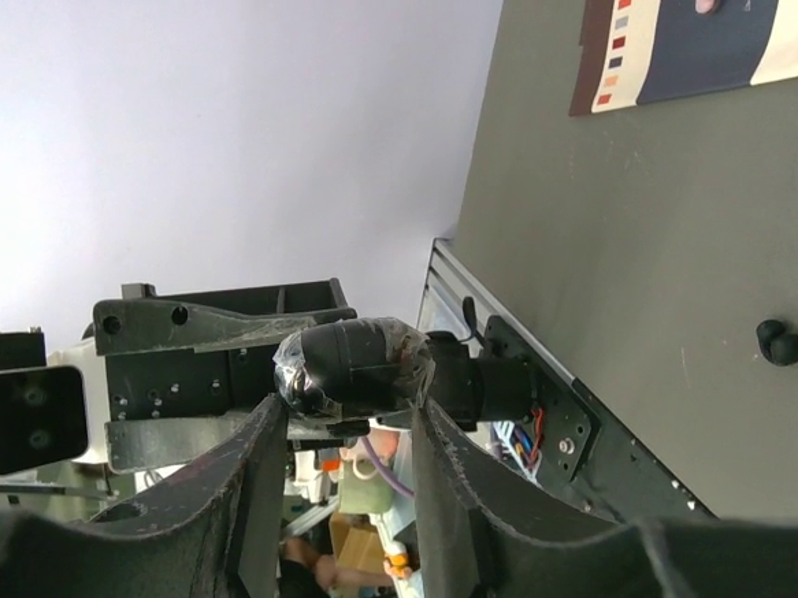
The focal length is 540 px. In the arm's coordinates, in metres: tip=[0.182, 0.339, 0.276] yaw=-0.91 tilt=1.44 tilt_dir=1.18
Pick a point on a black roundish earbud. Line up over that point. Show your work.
Black roundish earbud: at (782, 348)
Where the gripper would land: right of the image
Error right in the image ~ -0.064 m
Error up in the image ~ 0.035 m
Image right, in the arm's axes = (cos(yaw), sin(yaw)) = (cos(-0.91), sin(-0.91)) = (0.614, -0.790)
Image up, in the arm's axes = (-sin(yaw), cos(yaw)) = (0.790, 0.614)
Move = error right * image right + error up * image up = -0.064 * (0.614, -0.790) + 0.035 * (0.790, 0.614) = (-0.012, 0.072) m
Goal = tip + move = (0.182, 0.339) + (-0.012, 0.072) = (0.170, 0.411) m
Length of the move = sqrt((-0.012)**2 + 0.072**2) = 0.073 m
Lined up before the move (within 0.02 m)? 0.073 >= 0.02, so no
